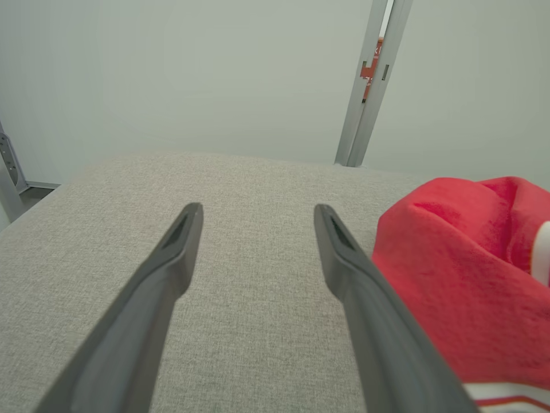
Q1. Could you estimate how far point (118,199) is from the camera?
A1. 0.318 m

Q2. Determine whether point (497,97) is located at a distance greater than 1.2 m from the camera. Answer yes or no.
A2. No

Q3. Let me know the depth of point (172,136).
A3. 0.735 m

Q4. Along the viewing direction, how far away is point (97,62)?
A4. 0.629 m

Q5. How far from the camera would you say point (502,61) is?
A5. 0.647 m

Q6. Is the camera more than 2 m away from point (358,86)? Answer yes or no.
A6. No

Q7. What's the depth of point (139,94) in this frame?
A7. 0.674 m

Q8. Roughly how far is point (172,136) from point (502,61) in the actual scene?
A8. 0.810 m

